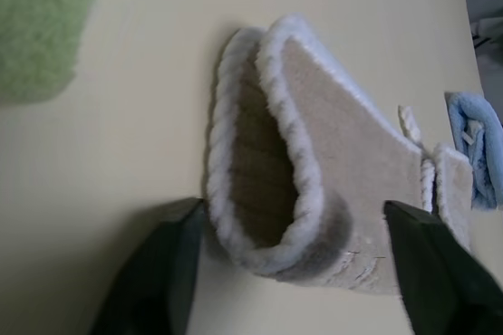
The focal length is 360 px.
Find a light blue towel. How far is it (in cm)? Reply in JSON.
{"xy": [479, 135], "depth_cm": 48.5}
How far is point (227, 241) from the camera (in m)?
0.127
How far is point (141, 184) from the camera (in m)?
0.114
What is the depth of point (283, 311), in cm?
15.7
